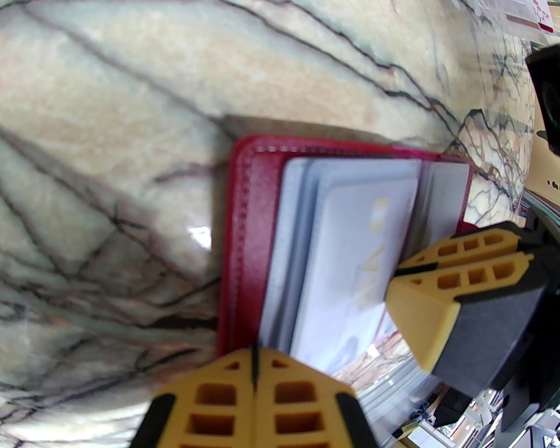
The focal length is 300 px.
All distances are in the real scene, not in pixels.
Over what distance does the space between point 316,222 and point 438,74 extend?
9.9cm

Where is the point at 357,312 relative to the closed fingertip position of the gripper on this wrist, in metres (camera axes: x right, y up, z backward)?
(0.044, 0.009, -0.010)

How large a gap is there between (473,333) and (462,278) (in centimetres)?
2.1

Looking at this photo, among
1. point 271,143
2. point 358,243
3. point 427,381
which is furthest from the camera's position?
point 427,381

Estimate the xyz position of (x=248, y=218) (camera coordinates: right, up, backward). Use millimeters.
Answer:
(-1, -1, -69)

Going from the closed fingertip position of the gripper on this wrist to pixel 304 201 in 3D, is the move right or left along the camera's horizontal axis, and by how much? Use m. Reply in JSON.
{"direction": "right", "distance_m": 0.017}

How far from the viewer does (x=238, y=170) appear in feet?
0.203

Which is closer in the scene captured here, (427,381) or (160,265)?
(160,265)

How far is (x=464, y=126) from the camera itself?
0.126 m

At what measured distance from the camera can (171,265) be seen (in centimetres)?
6.9

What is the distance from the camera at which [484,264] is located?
80 millimetres

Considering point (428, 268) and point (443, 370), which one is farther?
point (428, 268)

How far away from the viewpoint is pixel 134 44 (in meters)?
0.048

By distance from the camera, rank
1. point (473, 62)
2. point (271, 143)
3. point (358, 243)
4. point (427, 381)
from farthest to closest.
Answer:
1. point (427, 381)
2. point (473, 62)
3. point (358, 243)
4. point (271, 143)

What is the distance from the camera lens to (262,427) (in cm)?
4.9

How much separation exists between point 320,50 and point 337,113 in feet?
0.063

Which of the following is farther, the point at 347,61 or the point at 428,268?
the point at 428,268

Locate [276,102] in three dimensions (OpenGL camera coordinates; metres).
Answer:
(0.006, 0.028, -0.068)

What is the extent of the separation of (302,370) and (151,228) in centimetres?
5.5

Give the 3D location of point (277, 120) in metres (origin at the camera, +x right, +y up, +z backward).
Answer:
(0.006, 0.023, -0.070)

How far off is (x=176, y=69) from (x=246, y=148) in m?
0.023

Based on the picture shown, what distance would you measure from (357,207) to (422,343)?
62mm

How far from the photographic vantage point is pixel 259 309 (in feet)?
0.265

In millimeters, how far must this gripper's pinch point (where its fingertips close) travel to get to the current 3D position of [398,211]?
73

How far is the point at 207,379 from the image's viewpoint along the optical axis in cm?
6.8

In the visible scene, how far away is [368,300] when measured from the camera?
103 mm

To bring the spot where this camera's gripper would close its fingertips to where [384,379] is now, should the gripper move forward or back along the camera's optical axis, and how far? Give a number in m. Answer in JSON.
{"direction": "forward", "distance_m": 0.105}
